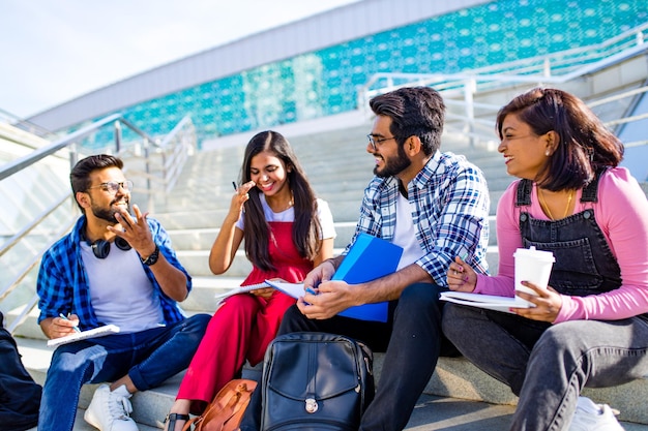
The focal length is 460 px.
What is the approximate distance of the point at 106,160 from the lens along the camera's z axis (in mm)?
2295

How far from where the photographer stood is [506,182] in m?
3.97

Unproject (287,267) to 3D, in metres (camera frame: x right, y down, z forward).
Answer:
(-0.18, 0.26, 2.29)

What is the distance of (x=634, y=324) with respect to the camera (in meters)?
1.33

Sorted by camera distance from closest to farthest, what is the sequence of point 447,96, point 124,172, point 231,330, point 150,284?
point 231,330
point 150,284
point 124,172
point 447,96

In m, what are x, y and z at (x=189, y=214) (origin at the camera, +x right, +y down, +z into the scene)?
(-1.23, -0.01, 4.26)

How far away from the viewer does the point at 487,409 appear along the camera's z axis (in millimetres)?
1744

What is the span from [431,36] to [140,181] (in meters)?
10.1

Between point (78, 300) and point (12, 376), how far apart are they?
45 centimetres

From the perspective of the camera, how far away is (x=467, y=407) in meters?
1.78

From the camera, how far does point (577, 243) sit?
148 centimetres

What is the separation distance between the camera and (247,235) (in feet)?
7.70

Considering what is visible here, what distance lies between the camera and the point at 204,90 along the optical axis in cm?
1630

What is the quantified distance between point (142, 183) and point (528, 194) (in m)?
5.26

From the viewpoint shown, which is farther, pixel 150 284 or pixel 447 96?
pixel 447 96

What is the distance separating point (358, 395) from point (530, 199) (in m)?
0.89

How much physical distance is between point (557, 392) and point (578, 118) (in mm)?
845

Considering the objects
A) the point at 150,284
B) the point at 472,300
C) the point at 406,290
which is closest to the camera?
the point at 472,300

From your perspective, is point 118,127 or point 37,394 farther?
point 118,127

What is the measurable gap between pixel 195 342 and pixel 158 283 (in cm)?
34

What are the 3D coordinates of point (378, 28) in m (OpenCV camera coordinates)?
(1.64, -5.67, 14.02)

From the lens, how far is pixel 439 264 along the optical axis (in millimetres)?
1671

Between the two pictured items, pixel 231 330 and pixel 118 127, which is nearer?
pixel 231 330
